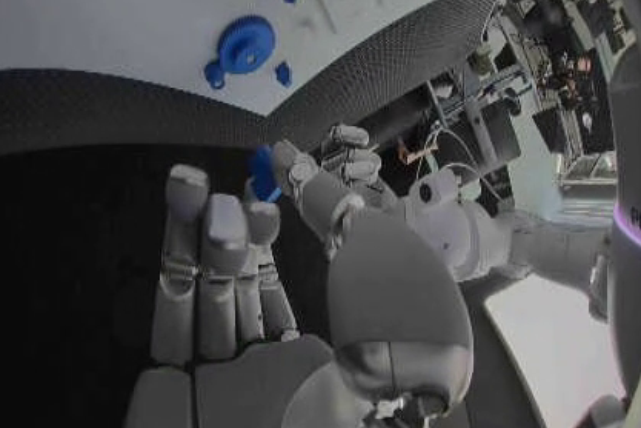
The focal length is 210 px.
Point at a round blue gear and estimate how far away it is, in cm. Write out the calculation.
Position in the image: (245, 45)
Edges: (246, 17), (246, 73)
Apparent size = 73 − 17 = 56 px
Real size ≈ 4.7 cm
Distance from the camera = focal length × real size ÷ apparent size = 210 × 4.7 ÷ 56 = 17.6 cm
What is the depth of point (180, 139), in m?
0.281
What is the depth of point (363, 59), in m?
0.315
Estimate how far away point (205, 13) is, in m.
0.129
